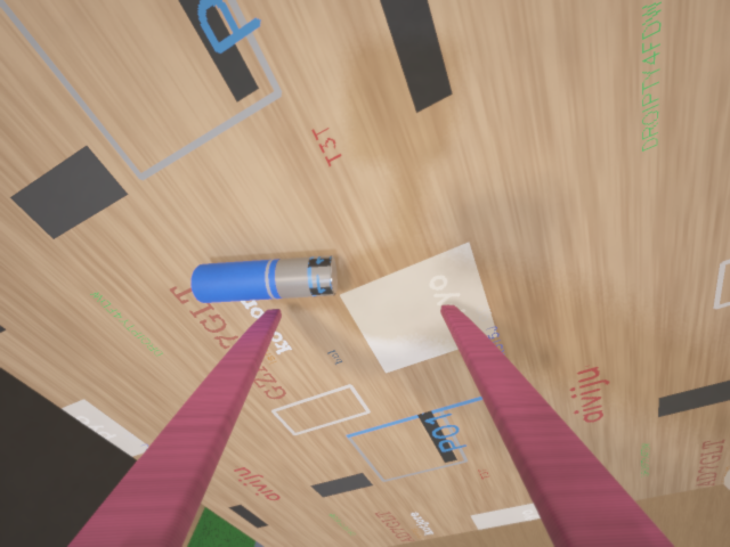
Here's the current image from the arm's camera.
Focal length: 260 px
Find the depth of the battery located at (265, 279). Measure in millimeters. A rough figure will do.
124

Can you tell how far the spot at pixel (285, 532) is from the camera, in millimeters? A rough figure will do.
288

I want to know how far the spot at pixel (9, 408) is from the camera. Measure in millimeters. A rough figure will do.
353

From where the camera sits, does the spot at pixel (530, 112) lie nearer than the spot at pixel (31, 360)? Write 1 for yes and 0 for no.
1

